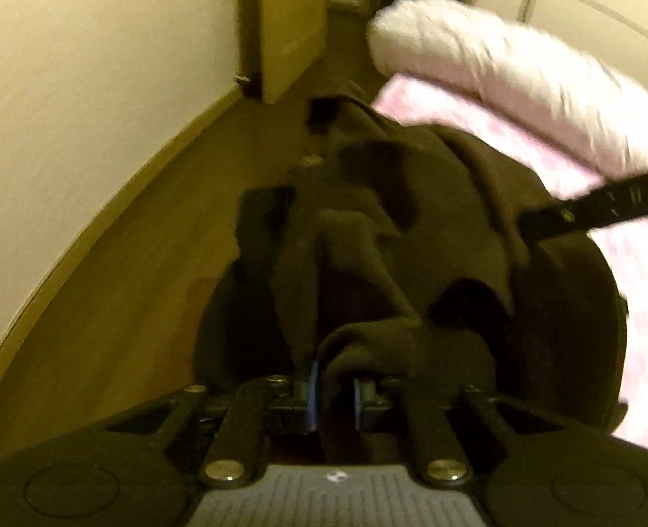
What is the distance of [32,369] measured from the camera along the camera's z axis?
75.4 centimetres

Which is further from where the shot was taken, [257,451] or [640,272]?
[640,272]

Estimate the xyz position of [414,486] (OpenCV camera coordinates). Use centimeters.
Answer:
(1.5, 3.8, 5.5)

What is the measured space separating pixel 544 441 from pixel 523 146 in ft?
2.12

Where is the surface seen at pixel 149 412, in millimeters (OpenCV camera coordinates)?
(-42, 35, 79)

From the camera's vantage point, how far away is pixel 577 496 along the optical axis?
0.142ft

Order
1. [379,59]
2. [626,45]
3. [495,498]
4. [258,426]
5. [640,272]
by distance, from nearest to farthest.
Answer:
[495,498], [258,426], [640,272], [379,59], [626,45]

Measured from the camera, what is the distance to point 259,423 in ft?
0.26

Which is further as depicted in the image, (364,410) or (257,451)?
(364,410)

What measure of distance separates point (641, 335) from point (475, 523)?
1.727 ft

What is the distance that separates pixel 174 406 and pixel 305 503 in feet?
0.15

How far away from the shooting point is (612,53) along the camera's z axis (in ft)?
3.75

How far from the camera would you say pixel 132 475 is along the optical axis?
0.05 metres

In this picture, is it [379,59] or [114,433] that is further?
[379,59]

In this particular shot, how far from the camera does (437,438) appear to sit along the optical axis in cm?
6.8

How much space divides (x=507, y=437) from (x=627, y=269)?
57.9 cm

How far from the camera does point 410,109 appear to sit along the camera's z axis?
0.59 m

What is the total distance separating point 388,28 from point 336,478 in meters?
0.68

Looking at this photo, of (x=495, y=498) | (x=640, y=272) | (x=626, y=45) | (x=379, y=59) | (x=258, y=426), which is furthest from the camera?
(x=626, y=45)

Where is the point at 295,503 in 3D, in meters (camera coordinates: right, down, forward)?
(-0.005, 0.039, 0.052)

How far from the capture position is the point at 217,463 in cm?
6.2

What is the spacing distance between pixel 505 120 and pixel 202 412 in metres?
0.70

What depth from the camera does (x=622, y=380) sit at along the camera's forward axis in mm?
328
